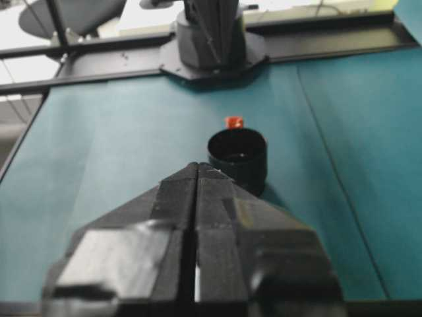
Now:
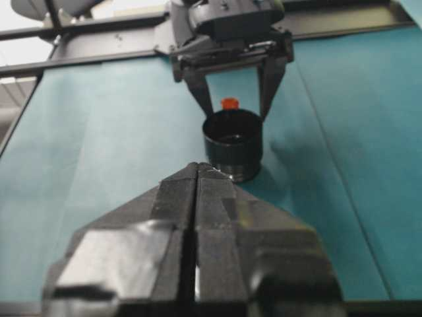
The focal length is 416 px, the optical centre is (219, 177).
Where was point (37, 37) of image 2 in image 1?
[44, 55]
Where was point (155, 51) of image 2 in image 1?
[160, 70]
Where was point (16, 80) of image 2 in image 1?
[21, 97]
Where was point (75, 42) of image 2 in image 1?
[81, 61]
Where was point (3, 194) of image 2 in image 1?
[7, 210]
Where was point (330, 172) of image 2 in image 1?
[334, 191]
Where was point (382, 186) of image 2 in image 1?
[388, 206]
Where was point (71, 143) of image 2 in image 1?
[76, 160]
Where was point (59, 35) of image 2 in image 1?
[65, 54]
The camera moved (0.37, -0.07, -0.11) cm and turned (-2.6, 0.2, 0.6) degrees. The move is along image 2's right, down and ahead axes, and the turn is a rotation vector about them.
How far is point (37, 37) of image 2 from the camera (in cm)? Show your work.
Match in image 1: (44, 55)
Lens distortion: small
Without the rotation = (44, 55) rotated by (2.6, -0.2, -0.6) degrees = (38, 36)
Parallax in x = 38 - 37 = 1 px, too small to triangulate
Estimated depth ≈ 95.5 cm
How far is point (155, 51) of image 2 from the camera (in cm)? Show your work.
Match in image 1: (160, 70)
Lens distortion: small
Without the rotation = (160, 70) rotated by (2.6, -0.2, -0.6) degrees = (157, 50)
Parallax in x = 157 - 155 = 2 px, too small to triangulate
Estimated depth ≈ 79.4 cm
